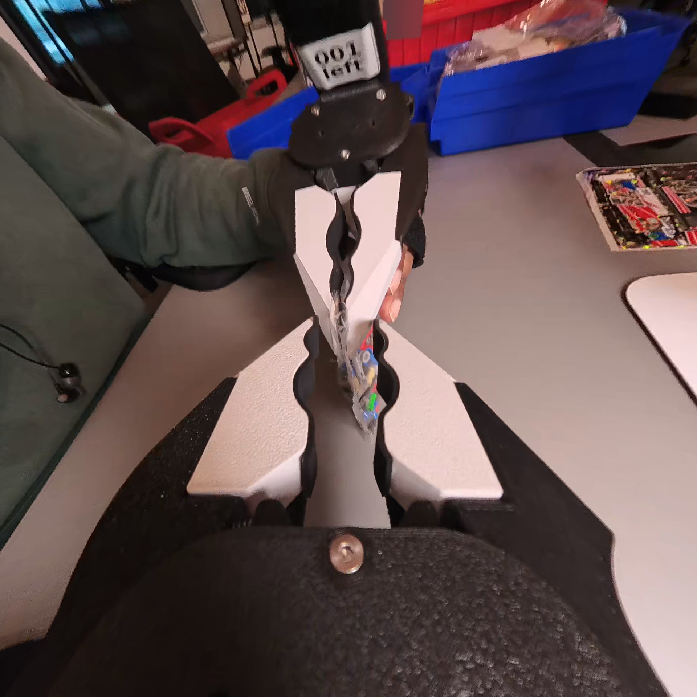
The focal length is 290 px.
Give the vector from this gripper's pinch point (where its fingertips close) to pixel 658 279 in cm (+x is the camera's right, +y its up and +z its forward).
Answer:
(25.7, 4.3, 9.0)

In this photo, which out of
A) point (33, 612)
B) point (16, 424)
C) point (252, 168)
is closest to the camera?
point (33, 612)

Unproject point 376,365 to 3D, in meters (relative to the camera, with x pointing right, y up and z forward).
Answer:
(0.016, -0.010, 0.172)

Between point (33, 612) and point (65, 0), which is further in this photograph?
point (65, 0)

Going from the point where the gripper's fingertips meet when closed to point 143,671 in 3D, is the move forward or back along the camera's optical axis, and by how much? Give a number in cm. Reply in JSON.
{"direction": "back", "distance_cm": 11.5}

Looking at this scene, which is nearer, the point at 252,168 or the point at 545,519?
the point at 545,519

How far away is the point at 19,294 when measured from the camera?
0.782 feet

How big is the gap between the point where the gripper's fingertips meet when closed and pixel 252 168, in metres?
0.237

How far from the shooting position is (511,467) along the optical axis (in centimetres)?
6.8

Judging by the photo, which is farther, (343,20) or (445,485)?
(343,20)

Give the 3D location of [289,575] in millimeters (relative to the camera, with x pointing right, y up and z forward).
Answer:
(-9, -36, 47)

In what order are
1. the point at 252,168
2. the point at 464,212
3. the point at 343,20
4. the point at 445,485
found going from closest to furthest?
the point at 445,485, the point at 343,20, the point at 252,168, the point at 464,212

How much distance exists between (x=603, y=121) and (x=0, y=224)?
71.3cm

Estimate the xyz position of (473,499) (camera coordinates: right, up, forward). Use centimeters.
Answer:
(2.7, -3.2, 6.2)

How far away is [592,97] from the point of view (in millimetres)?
402

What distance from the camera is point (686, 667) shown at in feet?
0.398

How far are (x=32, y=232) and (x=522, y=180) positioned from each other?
536 mm

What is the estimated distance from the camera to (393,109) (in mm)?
164

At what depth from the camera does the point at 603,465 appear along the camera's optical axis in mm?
172

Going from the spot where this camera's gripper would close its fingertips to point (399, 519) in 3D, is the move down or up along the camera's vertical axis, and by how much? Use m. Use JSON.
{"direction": "down", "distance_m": 0.116}

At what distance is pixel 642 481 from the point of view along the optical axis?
0.163m

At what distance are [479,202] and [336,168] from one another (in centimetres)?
28.2

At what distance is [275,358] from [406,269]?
0.135m

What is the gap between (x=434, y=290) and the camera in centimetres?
29.0

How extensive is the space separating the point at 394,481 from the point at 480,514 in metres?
0.020

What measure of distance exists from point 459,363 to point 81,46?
1226mm

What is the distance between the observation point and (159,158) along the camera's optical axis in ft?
1.027
